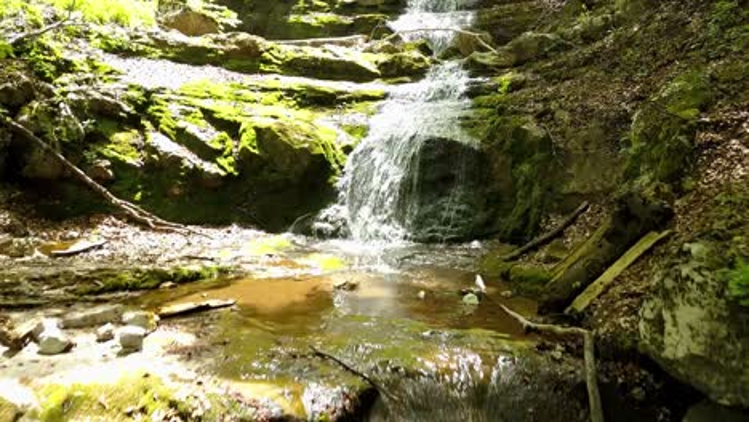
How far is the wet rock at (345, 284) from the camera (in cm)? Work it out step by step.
Endpoints: (334, 284), (358, 287)
Physical span ≈ 30.4 cm
Span in the image = sqrt((358 - 334)^2 + (287 - 284)^2) = 24 px
Focal length ≈ 530 px
Distance = focal length * physical span / span in the image = 530 * 30.4 / 24 = 671.3 cm
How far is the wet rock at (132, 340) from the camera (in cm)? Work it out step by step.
Endpoints: (117, 334), (147, 334)
Physical span ≈ 24.3 cm
Span in the image = 147 - 117 = 30 px
Distance = focal length * physical span / span in the image = 530 * 24.3 / 30 = 429.3 cm
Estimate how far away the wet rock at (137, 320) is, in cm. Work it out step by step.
Endpoints: (121, 316), (157, 324)
Physical span ≈ 35.0 cm
Span in the image = sqrt((157 - 121)^2 + (324 - 316)^2) = 37 px
Distance = focal length * physical span / span in the image = 530 * 35.0 / 37 = 501.4 cm
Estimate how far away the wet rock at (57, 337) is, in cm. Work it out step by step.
Endpoints: (37, 343), (73, 343)
Physical span ≈ 28.7 cm
Span in the image = 73 - 37 = 36 px
Distance = focal length * physical span / span in the image = 530 * 28.7 / 36 = 422.5 cm
